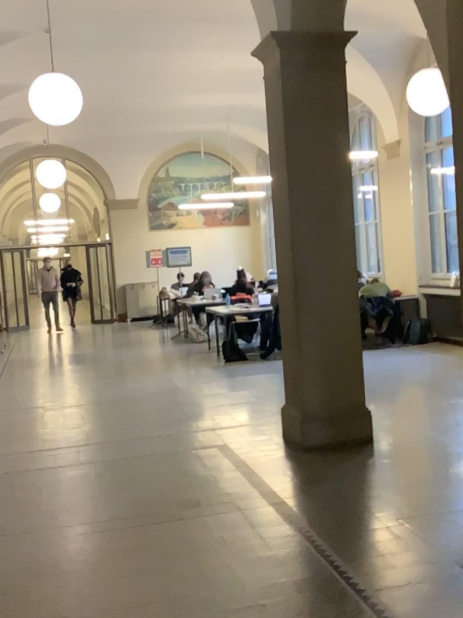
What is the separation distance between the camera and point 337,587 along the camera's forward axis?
4052 millimetres

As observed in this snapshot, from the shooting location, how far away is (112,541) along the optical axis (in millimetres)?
4890

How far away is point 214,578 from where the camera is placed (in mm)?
4274

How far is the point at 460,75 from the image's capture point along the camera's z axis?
12.6ft

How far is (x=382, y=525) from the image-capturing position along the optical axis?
15.8 ft
